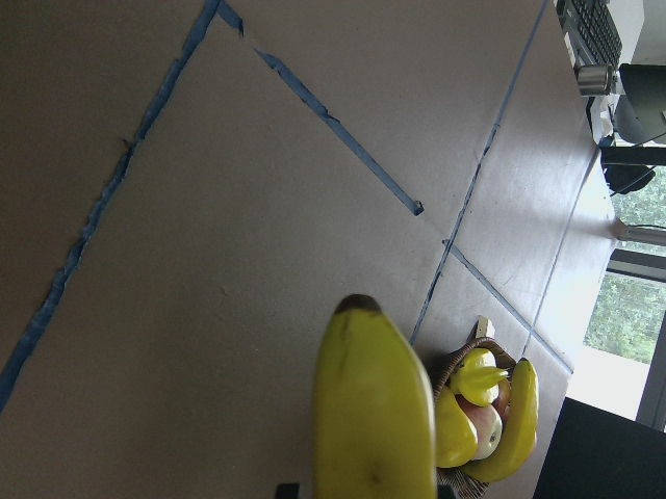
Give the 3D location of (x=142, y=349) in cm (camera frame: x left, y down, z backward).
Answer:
(12.5, 6.4, -31.6)

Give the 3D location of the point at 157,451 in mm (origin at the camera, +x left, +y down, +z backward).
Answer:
(124, 140, -339)

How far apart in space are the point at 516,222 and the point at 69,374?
64.6 centimetres

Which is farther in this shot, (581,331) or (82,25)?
(581,331)

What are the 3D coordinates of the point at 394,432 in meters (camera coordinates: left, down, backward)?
(-0.015, 0.044, -0.117)

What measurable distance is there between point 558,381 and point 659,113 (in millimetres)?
614

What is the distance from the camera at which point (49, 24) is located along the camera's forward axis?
24.3 cm

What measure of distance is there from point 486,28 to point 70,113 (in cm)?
48.3

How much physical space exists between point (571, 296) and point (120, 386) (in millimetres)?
990

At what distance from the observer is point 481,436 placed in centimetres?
59.6

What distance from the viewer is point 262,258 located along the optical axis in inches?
14.88

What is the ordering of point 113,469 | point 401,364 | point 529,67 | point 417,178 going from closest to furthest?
point 401,364
point 113,469
point 417,178
point 529,67

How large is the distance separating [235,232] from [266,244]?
1.28 inches

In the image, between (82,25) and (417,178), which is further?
(417,178)

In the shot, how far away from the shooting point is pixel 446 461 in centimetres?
55.5

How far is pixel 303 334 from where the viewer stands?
1.410 ft

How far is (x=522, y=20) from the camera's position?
0.631 meters

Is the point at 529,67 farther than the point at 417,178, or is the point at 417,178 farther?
the point at 529,67

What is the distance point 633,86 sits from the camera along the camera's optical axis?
3.065 ft

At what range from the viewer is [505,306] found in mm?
773

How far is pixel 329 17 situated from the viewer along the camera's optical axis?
15.05 inches

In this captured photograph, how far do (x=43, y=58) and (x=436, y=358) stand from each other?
531 millimetres

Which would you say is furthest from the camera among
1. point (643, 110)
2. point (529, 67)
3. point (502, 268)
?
point (643, 110)
